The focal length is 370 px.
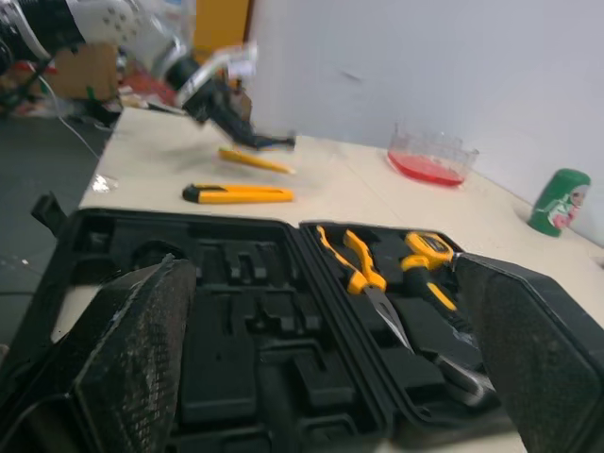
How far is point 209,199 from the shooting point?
0.430m

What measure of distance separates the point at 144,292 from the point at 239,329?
0.589 feet

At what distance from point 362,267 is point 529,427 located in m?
0.274

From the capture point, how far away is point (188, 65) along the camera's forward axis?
16.62 inches

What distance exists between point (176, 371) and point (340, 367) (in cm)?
17.0

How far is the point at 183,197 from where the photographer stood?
1.398 ft

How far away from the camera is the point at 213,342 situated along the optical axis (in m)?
0.227

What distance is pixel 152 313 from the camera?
0.229ft

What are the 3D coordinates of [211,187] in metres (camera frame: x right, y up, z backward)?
(-0.108, 0.048, -0.441)

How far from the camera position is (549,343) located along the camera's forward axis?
0.207ft

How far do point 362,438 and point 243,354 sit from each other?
0.267ft

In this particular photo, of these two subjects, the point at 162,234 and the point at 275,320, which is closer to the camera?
the point at 275,320

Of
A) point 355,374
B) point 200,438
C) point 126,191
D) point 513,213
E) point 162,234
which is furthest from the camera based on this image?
point 513,213

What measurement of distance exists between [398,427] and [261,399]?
3.10 inches

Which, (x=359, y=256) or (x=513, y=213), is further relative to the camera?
(x=513, y=213)

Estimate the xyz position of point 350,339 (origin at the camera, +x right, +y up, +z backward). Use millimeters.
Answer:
(32, -75, -248)

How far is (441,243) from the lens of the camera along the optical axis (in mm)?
417

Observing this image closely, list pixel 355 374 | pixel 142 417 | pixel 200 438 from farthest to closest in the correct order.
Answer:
pixel 355 374 → pixel 200 438 → pixel 142 417

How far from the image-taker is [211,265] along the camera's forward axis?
309mm

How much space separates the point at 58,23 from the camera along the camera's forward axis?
0.390 metres

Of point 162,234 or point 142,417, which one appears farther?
point 162,234

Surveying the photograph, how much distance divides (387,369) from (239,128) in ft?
1.155

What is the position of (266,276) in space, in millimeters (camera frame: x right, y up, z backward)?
(-30, -41, -308)
